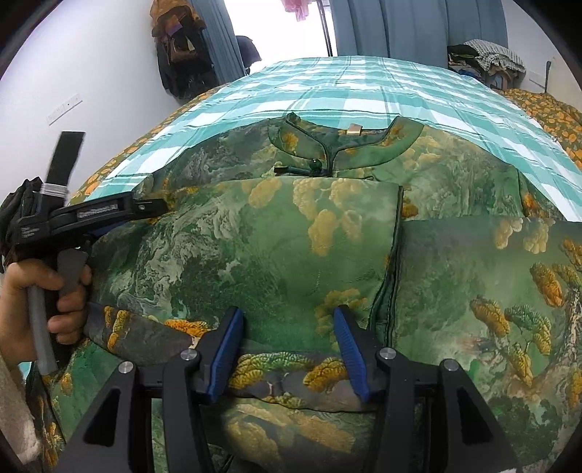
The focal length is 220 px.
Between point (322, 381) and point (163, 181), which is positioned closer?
point (322, 381)

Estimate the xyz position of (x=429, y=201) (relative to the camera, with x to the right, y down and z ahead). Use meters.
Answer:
(0.096, -0.034, 0.127)

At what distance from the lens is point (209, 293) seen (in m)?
0.122

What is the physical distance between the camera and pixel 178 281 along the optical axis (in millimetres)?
130

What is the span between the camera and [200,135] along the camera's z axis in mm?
354

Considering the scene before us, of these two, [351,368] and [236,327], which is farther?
[236,327]

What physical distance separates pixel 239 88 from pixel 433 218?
790mm

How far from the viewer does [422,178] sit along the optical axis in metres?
0.140

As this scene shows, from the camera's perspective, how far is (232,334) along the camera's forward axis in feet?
0.296

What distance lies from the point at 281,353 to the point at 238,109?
50.2cm

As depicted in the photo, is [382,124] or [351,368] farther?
[382,124]

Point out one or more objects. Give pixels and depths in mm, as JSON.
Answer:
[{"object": "teal checked bedspread", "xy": [363, 87], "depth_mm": 413}, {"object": "large green garment", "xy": [276, 239], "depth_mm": 117}]

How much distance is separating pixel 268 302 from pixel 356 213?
0.063 m

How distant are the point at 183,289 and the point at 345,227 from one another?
10.1 centimetres

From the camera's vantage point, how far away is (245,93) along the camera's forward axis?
1.743 feet

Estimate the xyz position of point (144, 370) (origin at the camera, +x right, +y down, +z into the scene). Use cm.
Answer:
(-5.4, 4.5, 6.2)

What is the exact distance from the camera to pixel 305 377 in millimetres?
78

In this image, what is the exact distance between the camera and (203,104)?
563 millimetres
